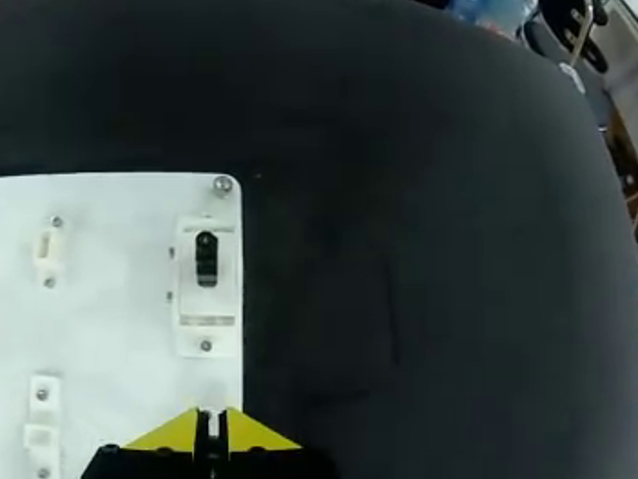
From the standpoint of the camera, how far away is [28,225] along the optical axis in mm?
155

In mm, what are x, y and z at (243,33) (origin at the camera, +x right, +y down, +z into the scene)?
(-46, -151, 247)

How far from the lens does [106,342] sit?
15.0 cm

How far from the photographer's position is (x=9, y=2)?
0.21 metres

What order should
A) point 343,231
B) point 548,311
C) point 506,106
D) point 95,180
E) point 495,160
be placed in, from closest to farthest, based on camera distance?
point 95,180 < point 343,231 < point 548,311 < point 495,160 < point 506,106

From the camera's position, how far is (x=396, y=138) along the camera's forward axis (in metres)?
0.25

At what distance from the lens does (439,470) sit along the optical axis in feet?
0.61

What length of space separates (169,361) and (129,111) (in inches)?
5.82

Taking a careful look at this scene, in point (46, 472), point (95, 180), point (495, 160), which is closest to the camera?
point (46, 472)

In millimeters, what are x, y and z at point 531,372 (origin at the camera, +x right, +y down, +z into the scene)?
(154, 85, 226)

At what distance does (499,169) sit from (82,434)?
31.9 cm

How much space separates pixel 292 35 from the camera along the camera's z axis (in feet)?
0.85

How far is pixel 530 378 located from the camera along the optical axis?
0.22 m

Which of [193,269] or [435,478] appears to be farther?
[435,478]

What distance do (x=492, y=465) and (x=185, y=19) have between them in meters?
0.37

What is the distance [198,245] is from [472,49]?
0.34 meters

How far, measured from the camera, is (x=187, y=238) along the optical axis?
15.9 centimetres

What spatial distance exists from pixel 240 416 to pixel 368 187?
0.16 m

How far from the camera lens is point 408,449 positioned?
0.18 m

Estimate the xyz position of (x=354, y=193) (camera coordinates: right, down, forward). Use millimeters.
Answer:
(21, -27, 224)

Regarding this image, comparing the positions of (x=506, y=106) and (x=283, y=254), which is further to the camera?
(x=506, y=106)

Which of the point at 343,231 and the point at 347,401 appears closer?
the point at 347,401

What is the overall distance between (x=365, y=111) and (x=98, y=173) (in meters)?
0.17
